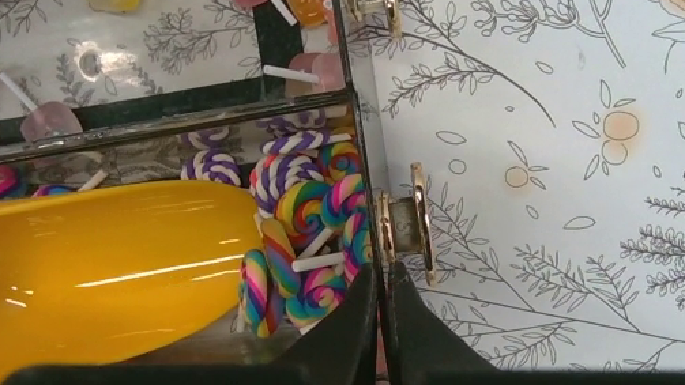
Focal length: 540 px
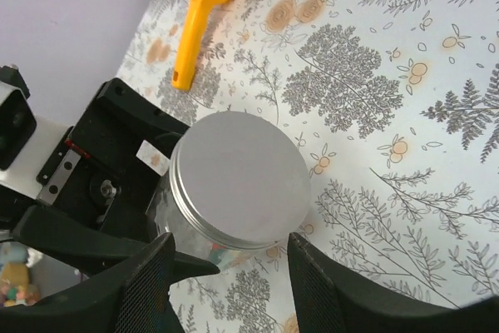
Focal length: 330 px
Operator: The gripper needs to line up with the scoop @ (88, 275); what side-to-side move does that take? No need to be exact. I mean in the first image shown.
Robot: left: 10 cm
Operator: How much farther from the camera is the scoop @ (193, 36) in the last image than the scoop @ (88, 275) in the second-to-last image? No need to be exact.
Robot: 24 cm
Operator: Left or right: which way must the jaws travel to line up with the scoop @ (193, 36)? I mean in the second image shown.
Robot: left
